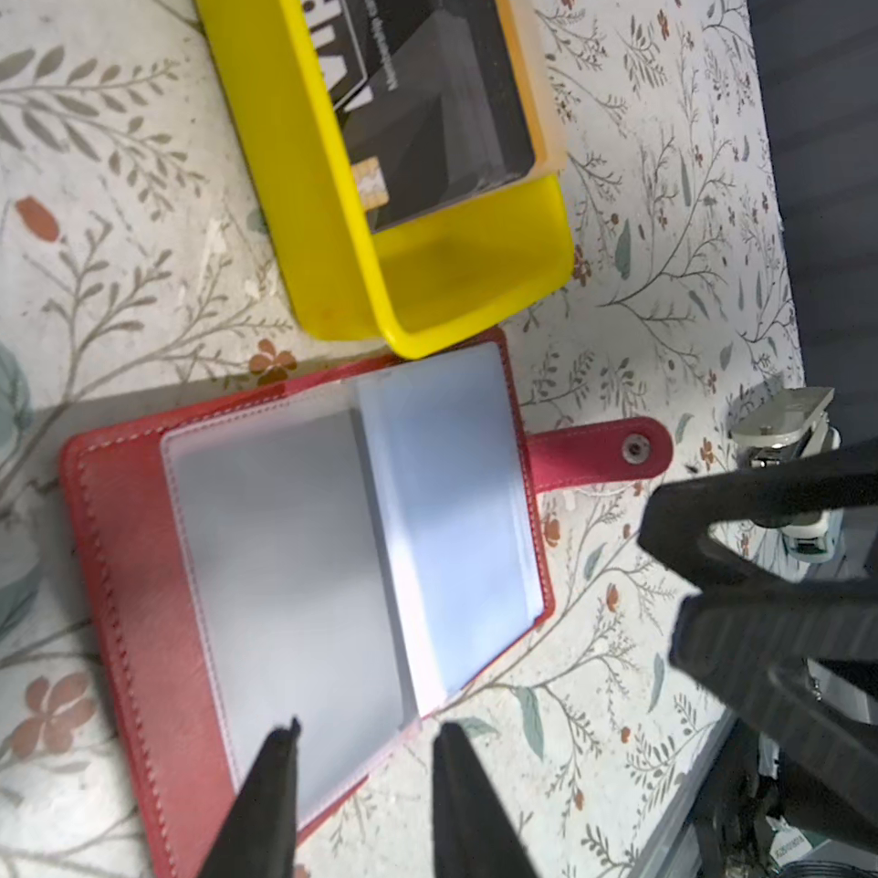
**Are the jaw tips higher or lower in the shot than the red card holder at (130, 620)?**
In the shot, the jaw tips appear lower than the red card holder at (130, 620).

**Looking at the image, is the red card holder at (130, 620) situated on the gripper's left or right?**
That's left.

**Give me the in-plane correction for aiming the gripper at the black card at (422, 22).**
0.7 inches right and 3.9 inches up.

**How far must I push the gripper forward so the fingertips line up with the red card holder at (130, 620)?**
That'd be 1.3 inches.

